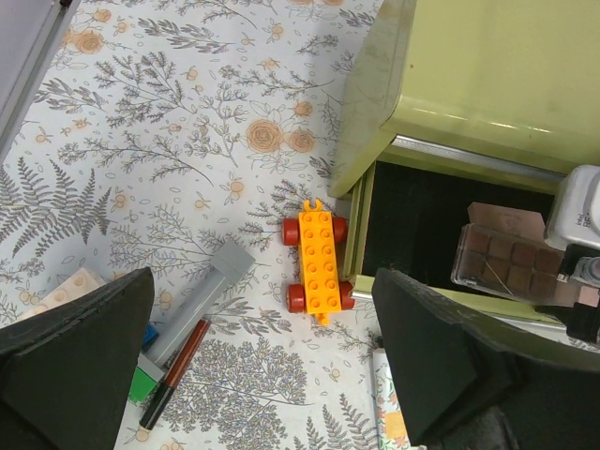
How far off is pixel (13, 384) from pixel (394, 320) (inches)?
4.0 inches

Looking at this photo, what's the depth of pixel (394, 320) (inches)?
5.1 inches

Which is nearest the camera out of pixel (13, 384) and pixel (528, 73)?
Pixel (13, 384)

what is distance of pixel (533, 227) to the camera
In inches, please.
16.3 inches

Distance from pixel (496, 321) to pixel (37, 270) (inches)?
15.4 inches

